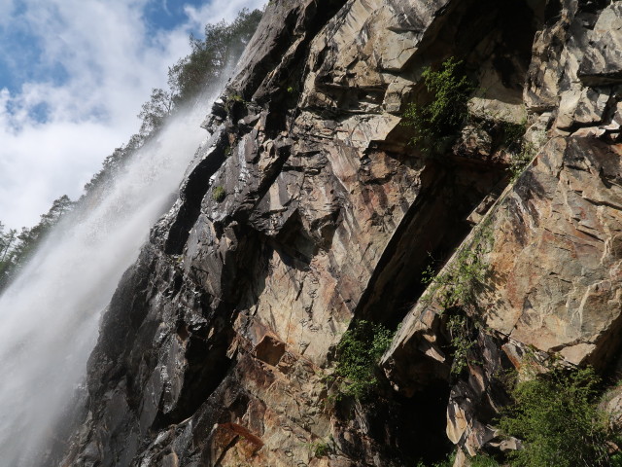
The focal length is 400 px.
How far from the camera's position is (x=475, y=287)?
692 centimetres

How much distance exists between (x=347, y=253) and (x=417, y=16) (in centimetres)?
517

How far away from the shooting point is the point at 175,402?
36.5 feet

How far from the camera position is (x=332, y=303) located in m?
9.17

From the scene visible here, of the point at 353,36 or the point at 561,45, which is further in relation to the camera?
the point at 353,36

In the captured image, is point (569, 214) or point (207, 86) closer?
point (569, 214)

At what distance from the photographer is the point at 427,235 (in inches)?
359

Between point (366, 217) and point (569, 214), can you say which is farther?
point (366, 217)

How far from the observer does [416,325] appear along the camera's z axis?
7.69 meters

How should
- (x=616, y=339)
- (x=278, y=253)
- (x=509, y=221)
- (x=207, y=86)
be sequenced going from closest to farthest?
(x=616, y=339)
(x=509, y=221)
(x=278, y=253)
(x=207, y=86)

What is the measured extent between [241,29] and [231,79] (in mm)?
16474

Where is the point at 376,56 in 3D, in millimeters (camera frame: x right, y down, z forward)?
(1444, -3884, 8773)

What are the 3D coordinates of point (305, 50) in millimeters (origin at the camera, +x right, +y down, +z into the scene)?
(-146, -4989, 10852)

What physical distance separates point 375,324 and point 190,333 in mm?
5426

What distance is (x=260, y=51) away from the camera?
12367 mm

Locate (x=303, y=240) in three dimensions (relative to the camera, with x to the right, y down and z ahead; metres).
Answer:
(-0.18, 0.18, 10.08)

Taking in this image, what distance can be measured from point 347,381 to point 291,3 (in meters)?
10.5

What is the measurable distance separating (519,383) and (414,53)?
652 centimetres

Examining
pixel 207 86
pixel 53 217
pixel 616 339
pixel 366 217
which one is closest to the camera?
pixel 616 339

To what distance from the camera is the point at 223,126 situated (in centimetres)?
1441

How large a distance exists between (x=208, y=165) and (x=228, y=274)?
511 cm

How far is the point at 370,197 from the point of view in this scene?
897 centimetres

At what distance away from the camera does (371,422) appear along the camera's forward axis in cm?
875
